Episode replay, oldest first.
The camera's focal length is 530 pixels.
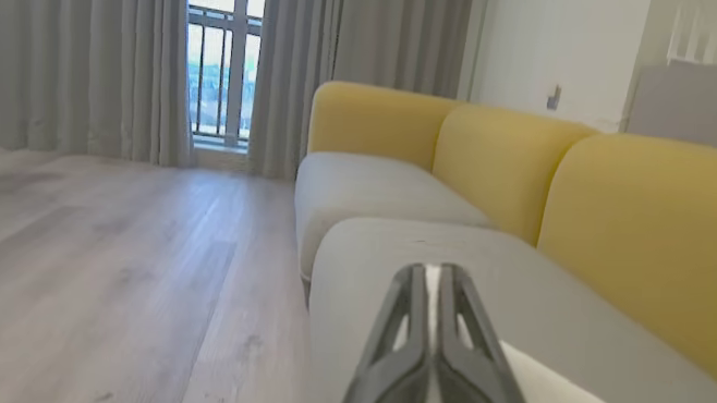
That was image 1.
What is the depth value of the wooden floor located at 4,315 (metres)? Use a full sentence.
Seen from the camera, the wooden floor located at 4,315 lies at a depth of 1.40m.
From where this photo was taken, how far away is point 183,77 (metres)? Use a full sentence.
Point 183,77 sits 3.35m from the camera.
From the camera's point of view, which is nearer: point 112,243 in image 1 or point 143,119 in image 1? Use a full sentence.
Comparing how far point 112,243 in image 1 and point 143,119 in image 1 are from the camera, the nearer is point 112,243 in image 1.
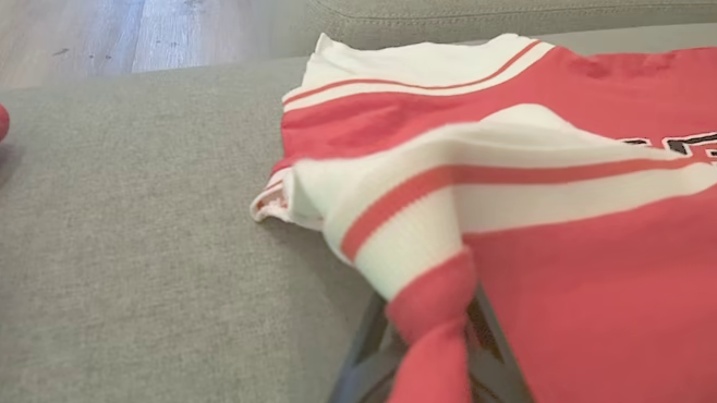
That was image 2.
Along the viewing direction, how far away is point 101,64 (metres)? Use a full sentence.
The depth of point 101,64 is 1.17m.
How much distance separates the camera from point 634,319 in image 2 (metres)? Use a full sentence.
Along the camera's viewing axis, point 634,319 in image 2 is 0.13m out.
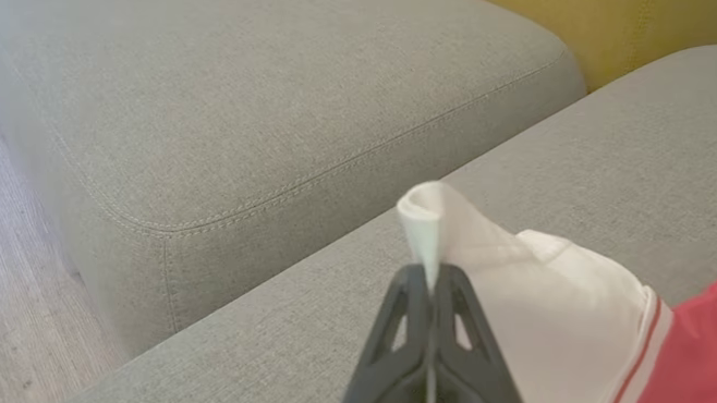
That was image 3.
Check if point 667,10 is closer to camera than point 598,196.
no
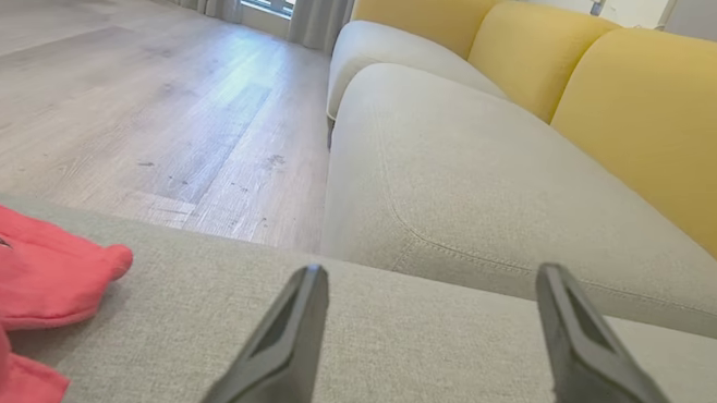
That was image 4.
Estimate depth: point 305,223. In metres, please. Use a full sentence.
Point 305,223 has a depth from the camera of 1.27m.
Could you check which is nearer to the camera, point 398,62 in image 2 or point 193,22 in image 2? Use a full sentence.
Between point 398,62 in image 2 and point 193,22 in image 2, the one closer to the camera is point 398,62 in image 2.
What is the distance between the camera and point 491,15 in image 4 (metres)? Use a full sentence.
From the lens, point 491,15 in image 4 is about 2.52m away.
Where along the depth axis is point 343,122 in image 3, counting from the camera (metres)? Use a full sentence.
Seen from the camera, point 343,122 in image 3 lies at a depth of 0.49m.
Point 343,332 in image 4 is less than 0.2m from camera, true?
no
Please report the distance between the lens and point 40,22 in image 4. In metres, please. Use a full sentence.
Point 40,22 in image 4 lies at roughly 2.19m from the camera.
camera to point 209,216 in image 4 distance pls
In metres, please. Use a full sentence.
The range from the camera to point 209,216 in image 4 is 1.17m.
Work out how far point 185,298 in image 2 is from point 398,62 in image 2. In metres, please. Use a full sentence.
A straight line from point 185,298 in image 2 to point 398,62 in image 2 would be 0.17m long.
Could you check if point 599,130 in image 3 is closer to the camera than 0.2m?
no
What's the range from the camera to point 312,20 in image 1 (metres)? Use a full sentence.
The range from the camera to point 312,20 in image 1 is 3.36m.
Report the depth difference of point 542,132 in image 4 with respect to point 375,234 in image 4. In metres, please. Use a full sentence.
Measured from the camera, point 542,132 in image 4 sits behind point 375,234 in image 4 by 0.60m.
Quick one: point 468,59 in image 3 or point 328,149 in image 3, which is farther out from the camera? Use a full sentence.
As for point 328,149 in image 3 and point 468,59 in image 3, the farther away is point 468,59 in image 3.
